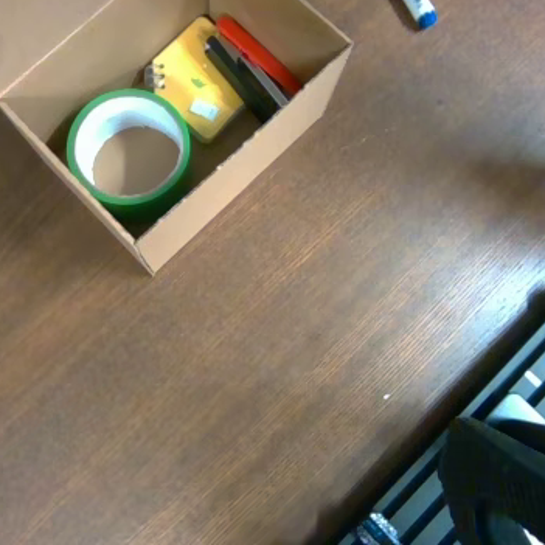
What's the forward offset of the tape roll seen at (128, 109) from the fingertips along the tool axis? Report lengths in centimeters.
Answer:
32.6 centimeters along the approach axis.
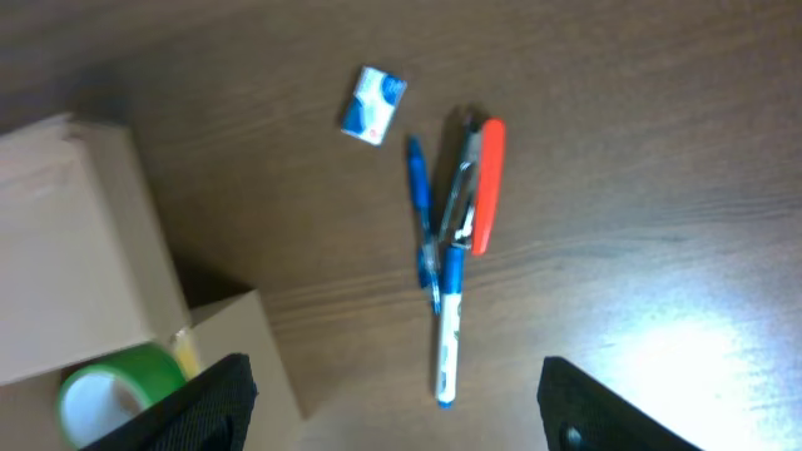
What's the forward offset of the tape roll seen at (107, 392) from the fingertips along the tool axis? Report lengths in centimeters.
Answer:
20.8 centimeters along the approach axis.
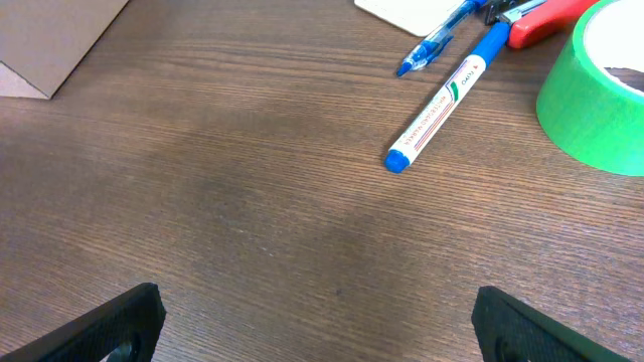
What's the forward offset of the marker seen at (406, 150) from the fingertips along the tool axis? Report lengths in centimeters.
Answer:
11.4 centimeters along the approach axis.
